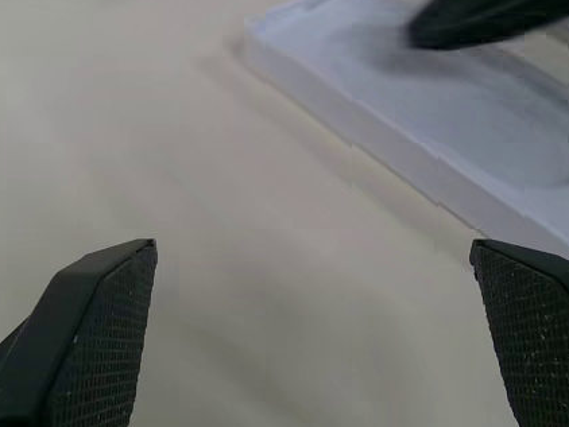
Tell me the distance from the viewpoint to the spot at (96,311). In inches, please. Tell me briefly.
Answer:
The camera is 2.8 inches from the spot at (96,311).
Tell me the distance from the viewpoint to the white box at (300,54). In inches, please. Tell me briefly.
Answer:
The camera is 9.5 inches from the white box at (300,54).
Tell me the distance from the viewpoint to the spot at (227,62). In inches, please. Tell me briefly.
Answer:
The camera is 9.7 inches from the spot at (227,62).
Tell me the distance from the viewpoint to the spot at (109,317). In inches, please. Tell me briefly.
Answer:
The camera is 3.0 inches from the spot at (109,317).
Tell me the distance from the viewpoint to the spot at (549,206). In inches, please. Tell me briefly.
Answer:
The camera is 8.2 inches from the spot at (549,206).
